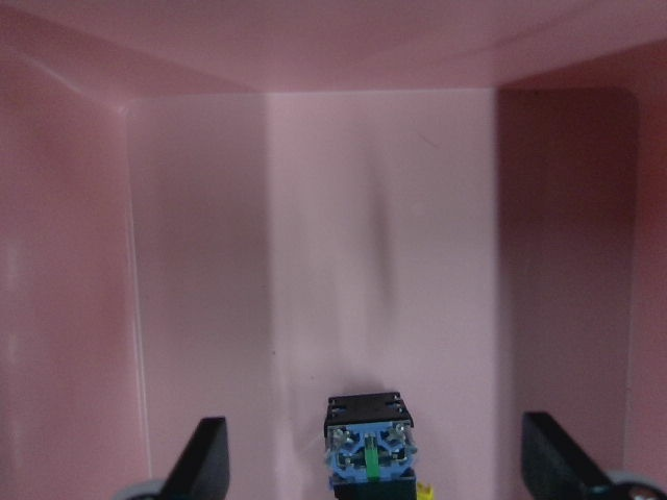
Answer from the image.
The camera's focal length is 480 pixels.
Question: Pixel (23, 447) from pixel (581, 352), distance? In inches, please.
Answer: 8.4 in

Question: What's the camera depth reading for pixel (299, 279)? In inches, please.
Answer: 8.2 in

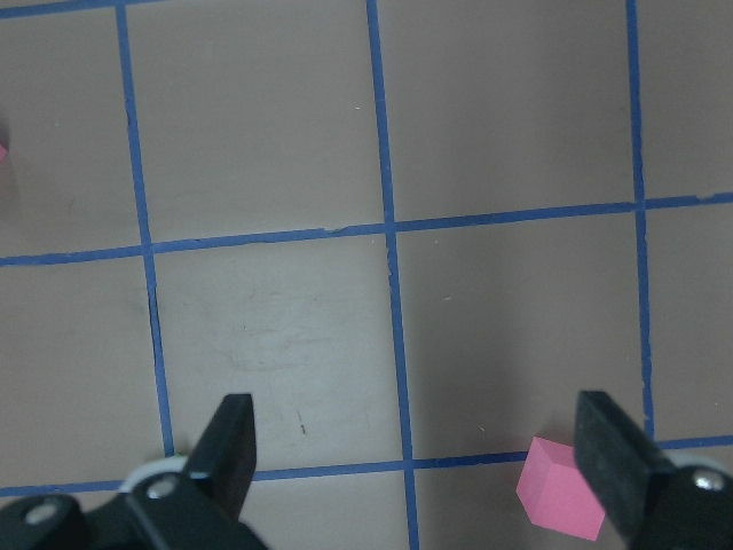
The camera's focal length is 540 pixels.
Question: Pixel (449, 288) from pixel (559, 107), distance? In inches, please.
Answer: 7.8 in

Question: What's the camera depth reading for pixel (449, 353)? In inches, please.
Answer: 20.6 in

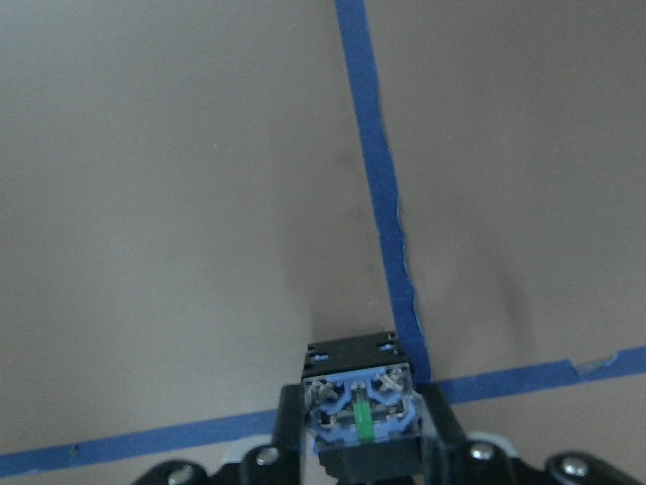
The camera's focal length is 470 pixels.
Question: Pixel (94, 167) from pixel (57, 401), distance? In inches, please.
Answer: 3.8 in

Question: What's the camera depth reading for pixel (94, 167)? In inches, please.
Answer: 7.0 in

